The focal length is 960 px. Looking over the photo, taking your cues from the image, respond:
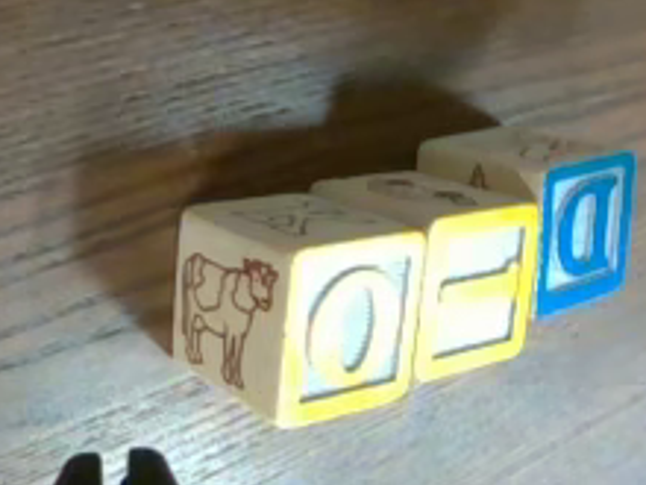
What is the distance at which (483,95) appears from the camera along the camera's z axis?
22.0 centimetres

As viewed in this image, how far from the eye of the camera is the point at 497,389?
0.823 ft

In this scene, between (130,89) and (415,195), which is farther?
(415,195)

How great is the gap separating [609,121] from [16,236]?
16.2cm

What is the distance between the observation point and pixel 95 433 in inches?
6.69

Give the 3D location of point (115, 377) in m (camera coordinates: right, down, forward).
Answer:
(-0.037, 0.024, 0.170)

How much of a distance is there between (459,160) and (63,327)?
90mm

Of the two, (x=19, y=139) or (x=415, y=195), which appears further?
(x=415, y=195)

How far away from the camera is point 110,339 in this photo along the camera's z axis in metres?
0.167

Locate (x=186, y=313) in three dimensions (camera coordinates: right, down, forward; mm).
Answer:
(-25, 13, 173)

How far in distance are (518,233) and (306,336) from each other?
51mm

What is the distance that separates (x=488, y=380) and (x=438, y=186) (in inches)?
2.76

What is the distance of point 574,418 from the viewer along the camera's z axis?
0.278 meters

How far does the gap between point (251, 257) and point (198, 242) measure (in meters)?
0.015

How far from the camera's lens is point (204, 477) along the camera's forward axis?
7.51 inches

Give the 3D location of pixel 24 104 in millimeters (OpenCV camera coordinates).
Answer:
(-47, -22, 145)

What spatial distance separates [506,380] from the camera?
0.826 ft

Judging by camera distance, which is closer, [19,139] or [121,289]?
[19,139]

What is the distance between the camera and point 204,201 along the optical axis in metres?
0.174

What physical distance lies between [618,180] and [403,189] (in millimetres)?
44

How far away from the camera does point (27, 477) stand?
0.532 feet
